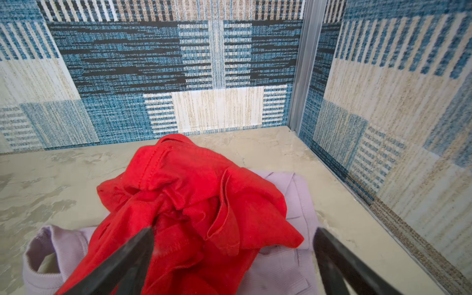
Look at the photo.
[request] State the lateral offset of the bright red cloth at column 191, row 192 with respect to the gripper tips. I need it in meters.
[reply] 0.039 m to the left.
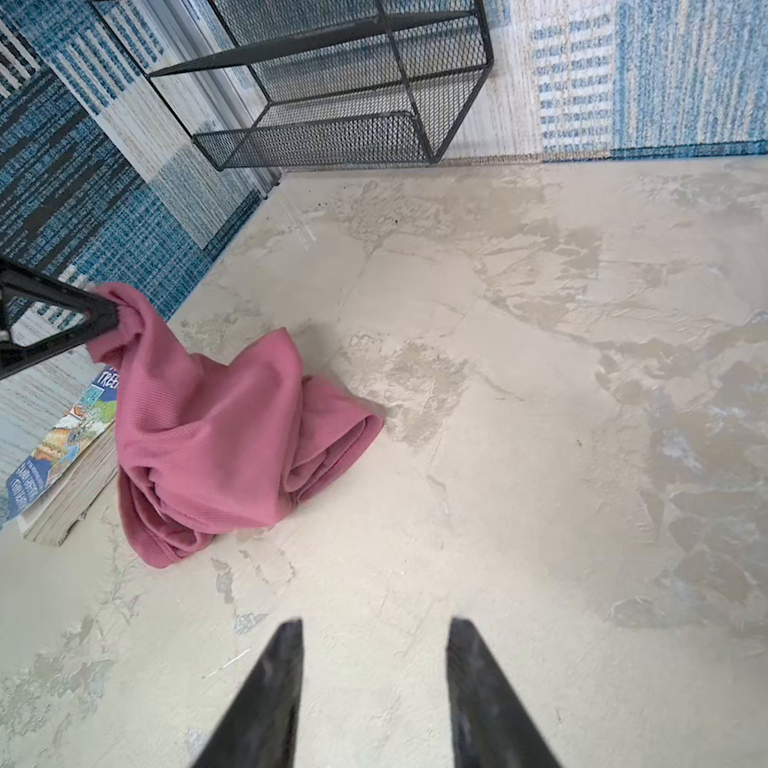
[request] State the lateral offset of the ribbed dusty rose-pink cloth at column 219, row 428 with respect to the gripper tips. I need it in meters.
[reply] 0.099 m to the left.
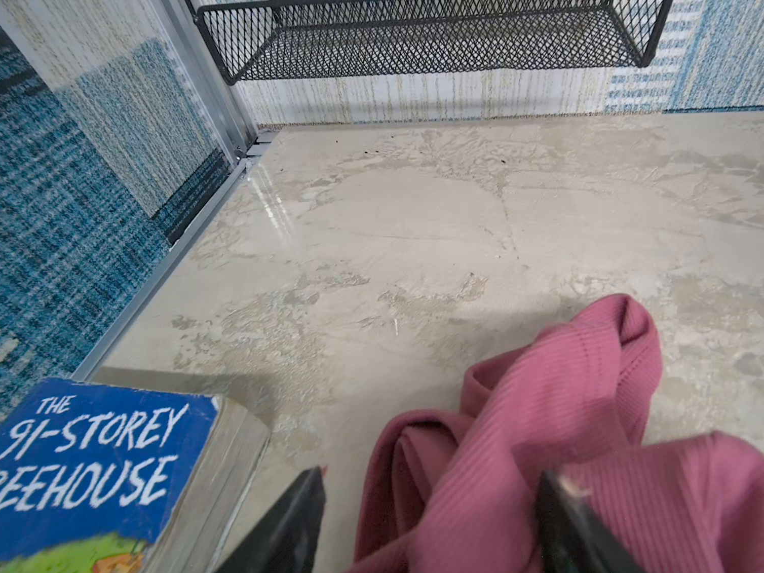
[request] State the lateral offset of the blue book at column 68, row 473 with respect to the gripper tips. I need it in meters.
[reply] 0.155 m to the left.
